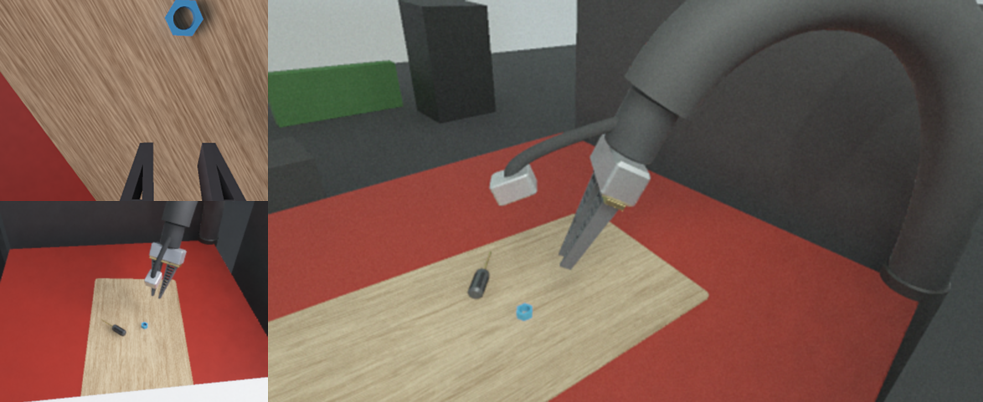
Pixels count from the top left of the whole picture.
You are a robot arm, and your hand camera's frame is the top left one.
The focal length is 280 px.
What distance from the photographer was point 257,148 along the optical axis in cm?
19.1

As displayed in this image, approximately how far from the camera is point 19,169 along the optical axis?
0.213 metres

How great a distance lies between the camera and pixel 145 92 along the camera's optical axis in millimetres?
187

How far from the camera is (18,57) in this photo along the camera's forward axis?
0.188m

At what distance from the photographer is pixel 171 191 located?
205 mm

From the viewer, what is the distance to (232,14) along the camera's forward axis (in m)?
0.170

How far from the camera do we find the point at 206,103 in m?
0.185

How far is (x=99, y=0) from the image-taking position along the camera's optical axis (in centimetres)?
17.5

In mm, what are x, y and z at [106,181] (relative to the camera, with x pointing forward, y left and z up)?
(208, 21, -63)

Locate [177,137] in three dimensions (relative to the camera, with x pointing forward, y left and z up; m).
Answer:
(0.193, -0.031, -0.026)

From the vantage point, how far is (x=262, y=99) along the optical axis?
181 millimetres

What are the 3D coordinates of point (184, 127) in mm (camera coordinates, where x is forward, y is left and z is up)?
(191, -36, -19)
